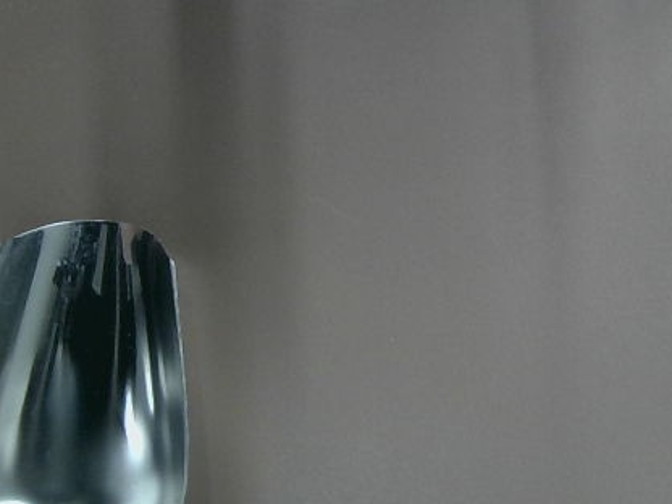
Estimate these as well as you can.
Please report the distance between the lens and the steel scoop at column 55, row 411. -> 287 millimeters
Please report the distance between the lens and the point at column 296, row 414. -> 318 millimeters
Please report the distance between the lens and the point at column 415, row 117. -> 312 millimeters
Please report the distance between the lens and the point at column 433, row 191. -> 313 millimeters
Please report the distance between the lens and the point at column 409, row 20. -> 310 millimeters
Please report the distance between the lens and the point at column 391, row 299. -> 315 millimeters
